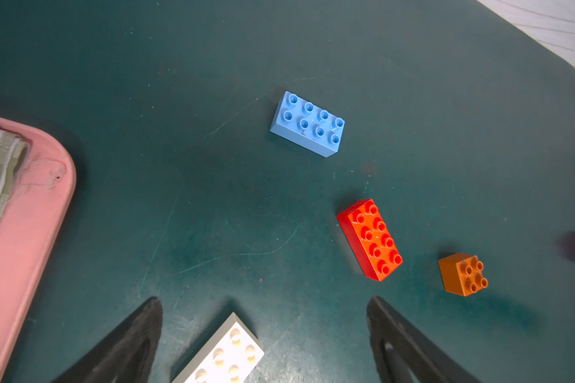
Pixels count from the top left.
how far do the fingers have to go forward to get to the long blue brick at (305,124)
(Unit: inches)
5.5 inches
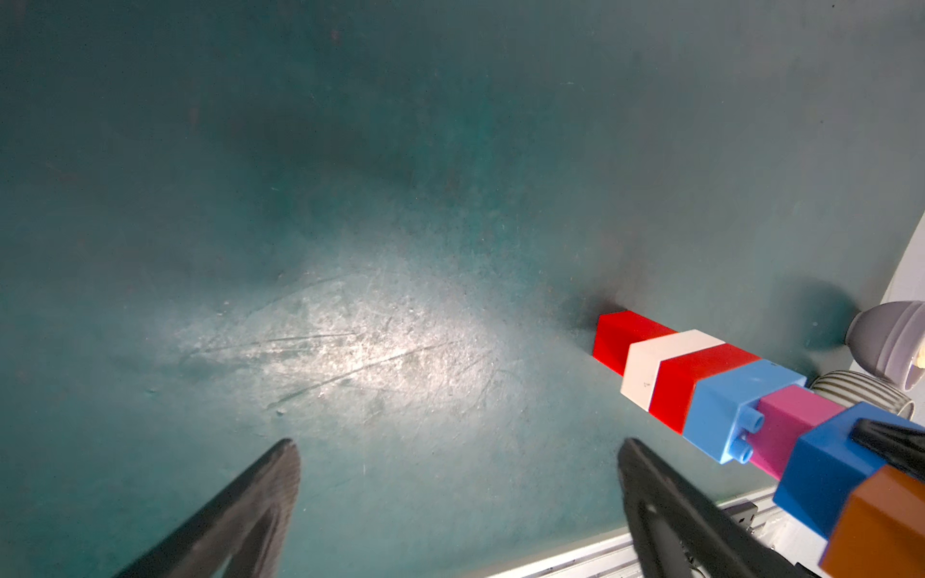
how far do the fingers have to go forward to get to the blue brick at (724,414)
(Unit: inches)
1.9 inches
